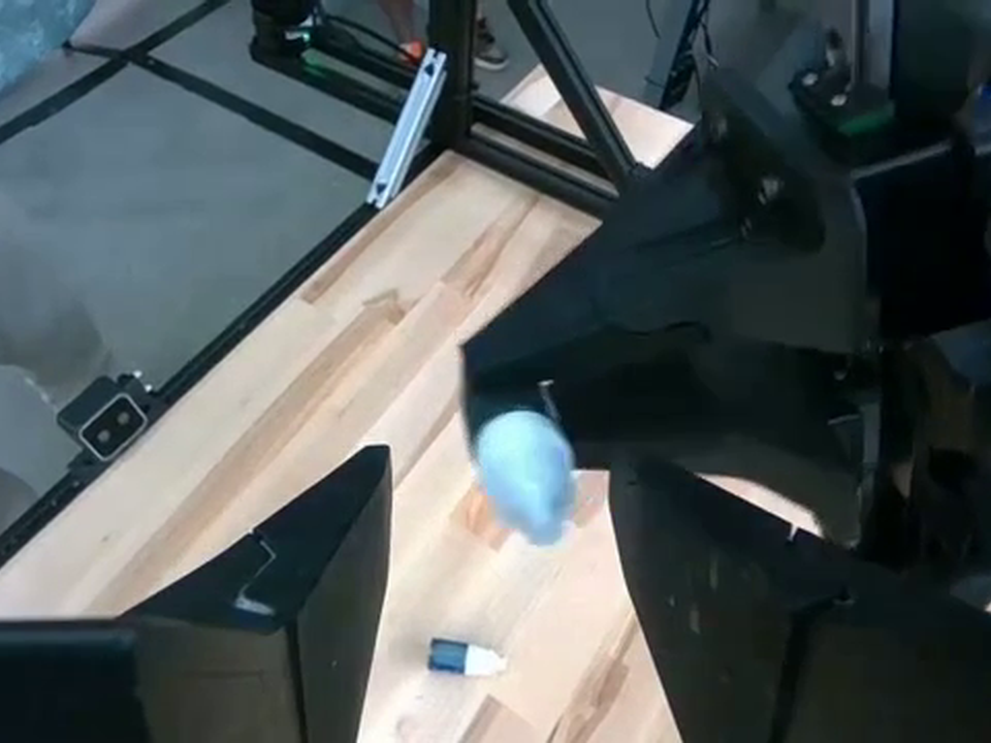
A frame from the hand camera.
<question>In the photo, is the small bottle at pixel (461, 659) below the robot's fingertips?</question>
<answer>yes</answer>
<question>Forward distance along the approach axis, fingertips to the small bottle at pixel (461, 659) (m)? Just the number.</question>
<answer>0.233</answer>
